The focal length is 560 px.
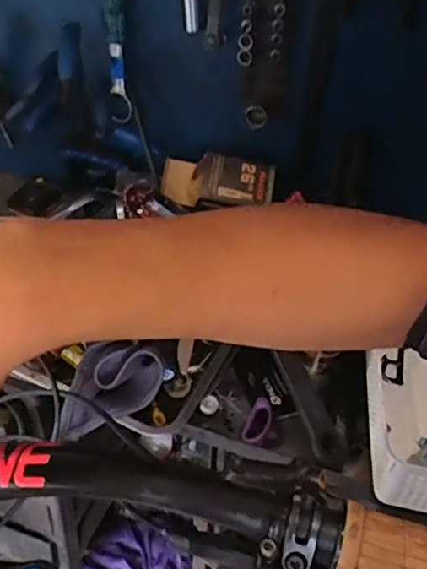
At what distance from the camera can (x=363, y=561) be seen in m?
0.257

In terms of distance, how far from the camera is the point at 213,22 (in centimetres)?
76.8

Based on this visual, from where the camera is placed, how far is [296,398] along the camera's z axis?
2.326 ft

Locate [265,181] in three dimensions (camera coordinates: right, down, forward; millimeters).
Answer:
(79, -157, 869)

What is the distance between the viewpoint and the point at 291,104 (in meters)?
0.804

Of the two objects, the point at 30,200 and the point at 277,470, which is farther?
the point at 30,200

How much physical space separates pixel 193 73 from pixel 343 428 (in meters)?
0.535

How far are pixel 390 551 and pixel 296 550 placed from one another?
0.138 ft

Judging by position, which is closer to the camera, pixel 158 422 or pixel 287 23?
pixel 158 422

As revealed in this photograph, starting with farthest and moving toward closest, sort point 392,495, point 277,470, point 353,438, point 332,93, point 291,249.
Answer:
point 332,93, point 353,438, point 392,495, point 277,470, point 291,249

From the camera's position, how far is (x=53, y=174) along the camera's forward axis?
42.00 inches

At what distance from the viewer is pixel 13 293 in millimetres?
206

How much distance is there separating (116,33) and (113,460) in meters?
0.722

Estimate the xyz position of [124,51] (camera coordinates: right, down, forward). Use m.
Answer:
(-0.135, -0.352, 0.852)

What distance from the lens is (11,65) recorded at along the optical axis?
0.965 m

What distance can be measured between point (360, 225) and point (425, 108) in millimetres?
561

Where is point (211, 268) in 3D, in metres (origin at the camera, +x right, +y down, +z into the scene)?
(-0.001, -0.007, 0.244)

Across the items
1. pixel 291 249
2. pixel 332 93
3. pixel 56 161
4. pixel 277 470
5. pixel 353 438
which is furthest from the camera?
pixel 56 161

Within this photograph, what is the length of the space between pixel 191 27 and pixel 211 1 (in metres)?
0.044

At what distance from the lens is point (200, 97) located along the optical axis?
0.831 meters

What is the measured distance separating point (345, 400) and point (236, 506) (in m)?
0.502

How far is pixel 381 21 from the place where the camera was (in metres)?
0.710

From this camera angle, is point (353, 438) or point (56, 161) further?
point (56, 161)
